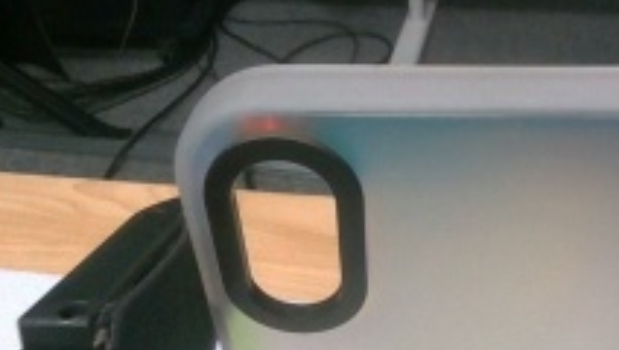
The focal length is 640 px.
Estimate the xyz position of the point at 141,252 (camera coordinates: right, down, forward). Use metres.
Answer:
(-0.020, 0.009, 0.080)

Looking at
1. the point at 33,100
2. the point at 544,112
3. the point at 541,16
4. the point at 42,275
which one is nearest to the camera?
the point at 544,112

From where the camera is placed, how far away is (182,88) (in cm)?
164.9

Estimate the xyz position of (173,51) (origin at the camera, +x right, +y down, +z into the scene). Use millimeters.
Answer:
(-341, -318, 1705)

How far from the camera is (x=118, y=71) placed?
1.702 m

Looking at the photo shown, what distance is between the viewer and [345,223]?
0.072 metres

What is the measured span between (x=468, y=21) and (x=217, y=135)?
1.728m

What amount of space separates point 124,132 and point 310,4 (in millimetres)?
666

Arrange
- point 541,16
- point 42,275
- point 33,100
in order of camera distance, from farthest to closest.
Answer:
1. point 541,16
2. point 33,100
3. point 42,275

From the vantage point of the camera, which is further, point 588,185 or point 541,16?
point 541,16

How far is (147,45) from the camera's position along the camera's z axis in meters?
1.768

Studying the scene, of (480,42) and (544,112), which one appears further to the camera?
(480,42)

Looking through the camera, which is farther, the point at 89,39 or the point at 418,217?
the point at 89,39

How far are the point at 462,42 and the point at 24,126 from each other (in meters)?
1.098

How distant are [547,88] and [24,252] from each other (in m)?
0.430

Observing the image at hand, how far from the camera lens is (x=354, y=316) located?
0.080 m

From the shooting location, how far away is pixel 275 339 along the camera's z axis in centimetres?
8.4

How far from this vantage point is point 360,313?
7.9 cm

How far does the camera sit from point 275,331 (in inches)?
3.25

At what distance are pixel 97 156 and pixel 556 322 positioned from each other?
1.518 metres

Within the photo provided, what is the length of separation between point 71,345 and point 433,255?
4.0cm

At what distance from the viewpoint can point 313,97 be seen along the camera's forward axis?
66 millimetres

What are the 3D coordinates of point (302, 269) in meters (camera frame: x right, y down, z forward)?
(-0.003, 0.057, 0.381)
